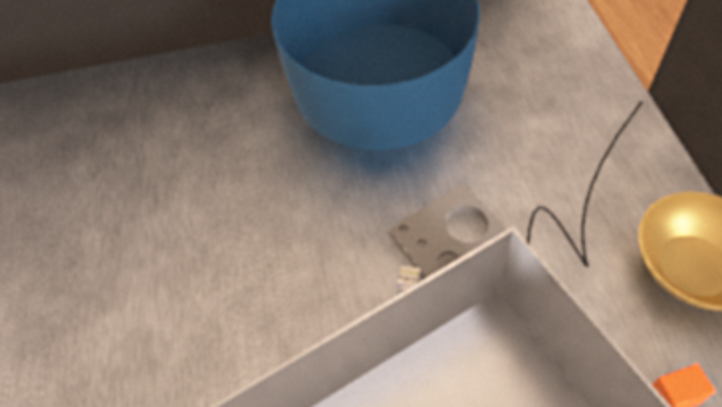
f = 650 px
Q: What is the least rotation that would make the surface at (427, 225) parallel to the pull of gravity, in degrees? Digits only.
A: 90
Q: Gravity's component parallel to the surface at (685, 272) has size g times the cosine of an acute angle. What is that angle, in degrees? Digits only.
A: 90
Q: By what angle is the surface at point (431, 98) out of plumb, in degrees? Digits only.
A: 4
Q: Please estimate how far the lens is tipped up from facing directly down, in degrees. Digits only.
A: 33
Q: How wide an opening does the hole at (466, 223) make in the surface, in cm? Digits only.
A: 4.6
